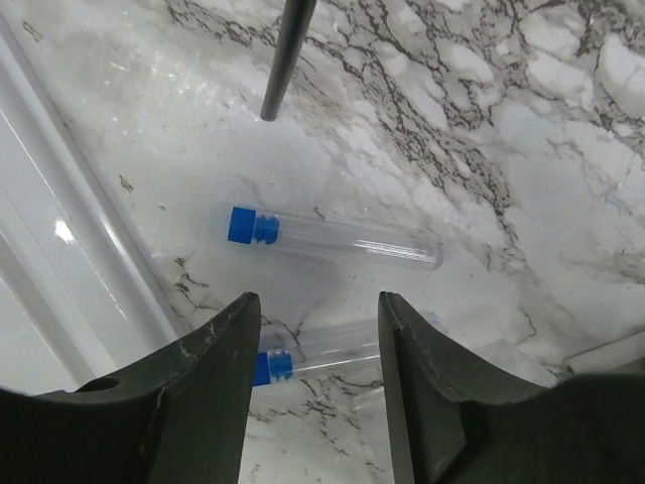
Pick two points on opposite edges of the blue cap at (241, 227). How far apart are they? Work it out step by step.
Actual span ≈ 1.3 cm
Edges: (238, 242), (245, 209)
Span in pixels = sqrt((245 - 238)^2 + (242 - 209)^2) = 34 px
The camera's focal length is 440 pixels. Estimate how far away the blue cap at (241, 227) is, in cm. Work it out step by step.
Distance = focal length * actual span / span in pixels = 440 * 1.3 / 34 = 16.8 cm
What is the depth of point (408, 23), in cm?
16.0
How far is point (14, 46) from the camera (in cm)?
13.6
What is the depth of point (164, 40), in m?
0.146
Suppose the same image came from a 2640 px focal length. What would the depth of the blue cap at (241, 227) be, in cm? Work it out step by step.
Distance = focal length * actual span / span in pixels = 2640 * 1.3 / 34 = 100.9 cm
